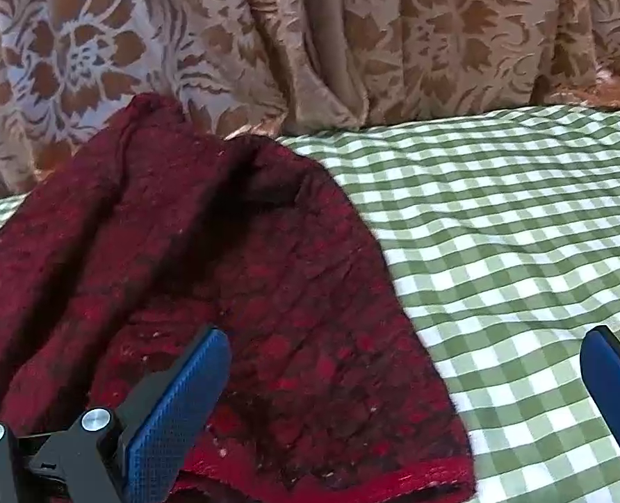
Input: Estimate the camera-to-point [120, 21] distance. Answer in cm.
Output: 40.4
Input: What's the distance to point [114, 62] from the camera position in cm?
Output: 44.3
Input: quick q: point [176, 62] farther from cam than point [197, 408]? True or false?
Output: True
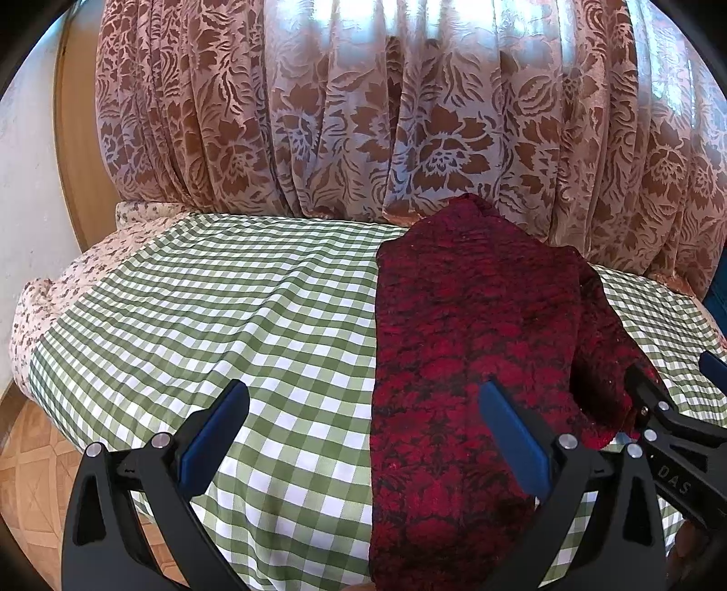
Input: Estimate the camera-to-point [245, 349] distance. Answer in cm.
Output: 26.6
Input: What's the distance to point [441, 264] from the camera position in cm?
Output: 33.3
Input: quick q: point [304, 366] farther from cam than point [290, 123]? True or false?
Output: False
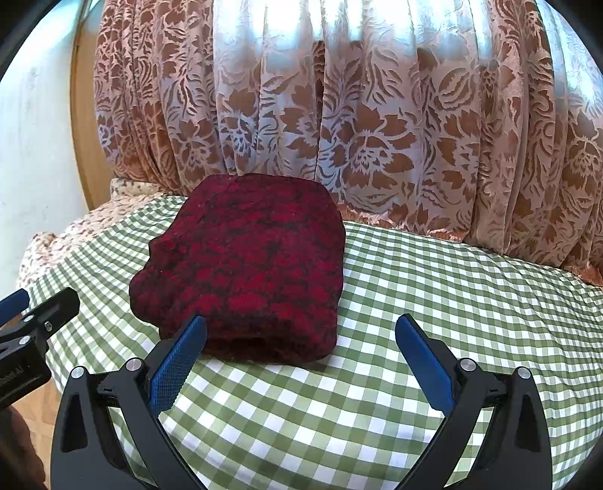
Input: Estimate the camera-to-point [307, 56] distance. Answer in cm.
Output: 32.9
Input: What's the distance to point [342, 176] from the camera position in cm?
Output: 49.4
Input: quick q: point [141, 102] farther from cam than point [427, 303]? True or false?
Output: True
